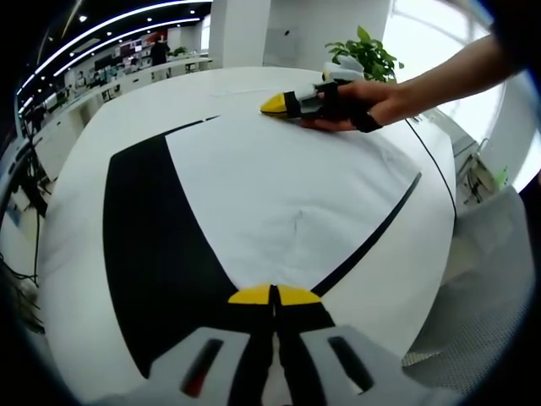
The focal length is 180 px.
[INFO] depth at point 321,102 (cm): 23.6
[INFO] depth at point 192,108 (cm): 32.6
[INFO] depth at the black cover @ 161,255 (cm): 12.6
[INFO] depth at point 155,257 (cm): 12.3
